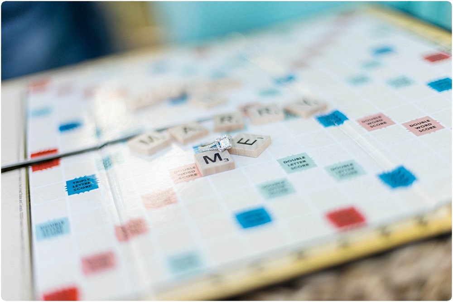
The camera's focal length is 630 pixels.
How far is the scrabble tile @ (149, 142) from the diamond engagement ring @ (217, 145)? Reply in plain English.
From the scrabble tile @ (149, 142) to the diamond engagement ring @ (217, 145) it is 4.2 cm.
